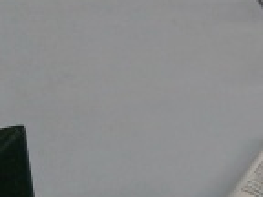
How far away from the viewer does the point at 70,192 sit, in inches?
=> Approximately 7.1in.
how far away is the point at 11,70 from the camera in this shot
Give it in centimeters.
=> The point at 11,70 sits about 23.5cm away.
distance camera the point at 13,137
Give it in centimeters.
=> The camera is 8.9cm from the point at 13,137.
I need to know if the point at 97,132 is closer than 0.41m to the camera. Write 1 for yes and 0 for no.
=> 1
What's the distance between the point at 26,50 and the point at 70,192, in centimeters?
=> Best guess: 10.2cm.
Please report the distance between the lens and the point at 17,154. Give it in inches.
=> 3.5in.
